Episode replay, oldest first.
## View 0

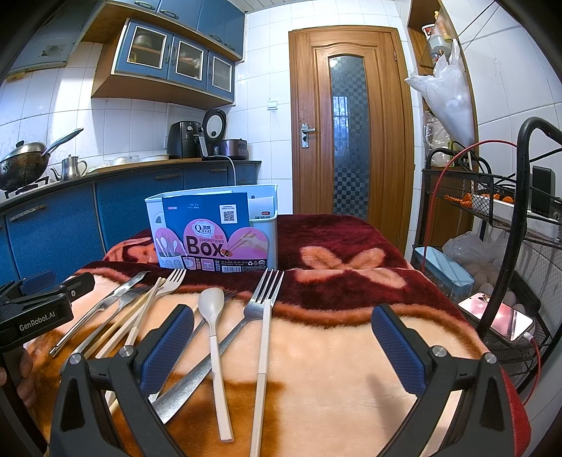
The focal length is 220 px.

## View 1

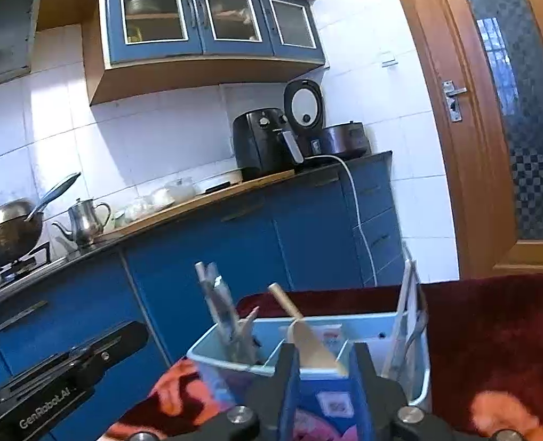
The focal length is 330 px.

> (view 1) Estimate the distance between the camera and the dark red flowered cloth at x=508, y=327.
28.9 cm.
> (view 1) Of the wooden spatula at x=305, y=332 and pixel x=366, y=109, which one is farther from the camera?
Pixel x=366, y=109.
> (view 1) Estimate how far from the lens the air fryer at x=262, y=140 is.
125.0 cm.
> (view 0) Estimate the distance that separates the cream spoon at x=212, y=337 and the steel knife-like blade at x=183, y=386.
4.8 cm.
